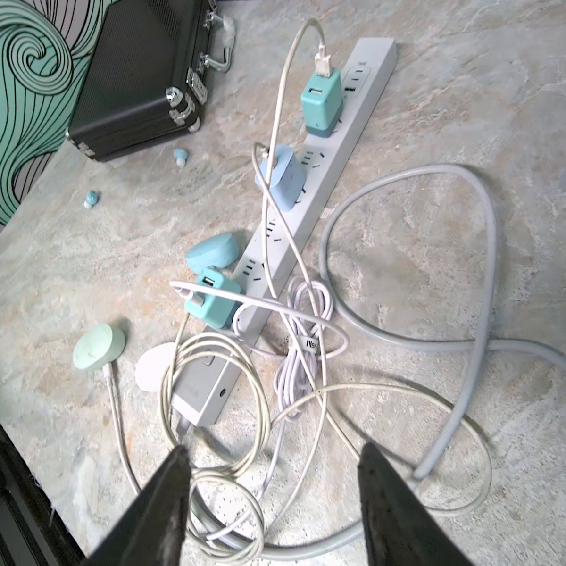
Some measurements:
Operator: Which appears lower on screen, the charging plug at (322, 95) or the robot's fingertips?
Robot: The robot's fingertips
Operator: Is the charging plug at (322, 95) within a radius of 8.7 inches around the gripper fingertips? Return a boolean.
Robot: False
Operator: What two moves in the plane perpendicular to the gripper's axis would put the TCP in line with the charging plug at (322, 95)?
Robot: 2.0 inches to the right / 3.9 inches up
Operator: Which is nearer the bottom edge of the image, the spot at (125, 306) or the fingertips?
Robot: The fingertips
